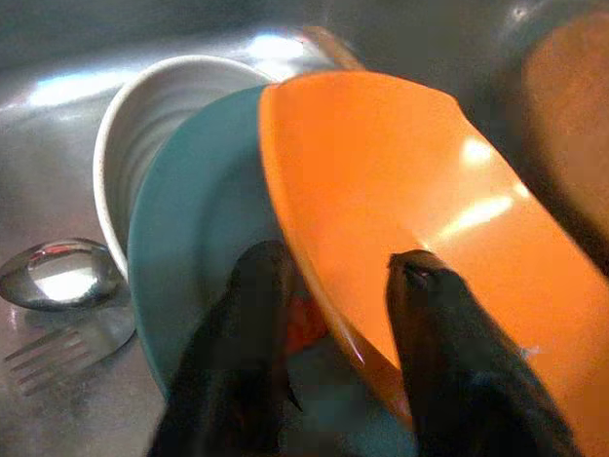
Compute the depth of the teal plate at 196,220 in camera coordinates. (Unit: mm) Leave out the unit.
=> 164
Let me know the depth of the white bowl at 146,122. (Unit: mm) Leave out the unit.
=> 180
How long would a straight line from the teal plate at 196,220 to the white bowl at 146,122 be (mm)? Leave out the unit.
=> 56
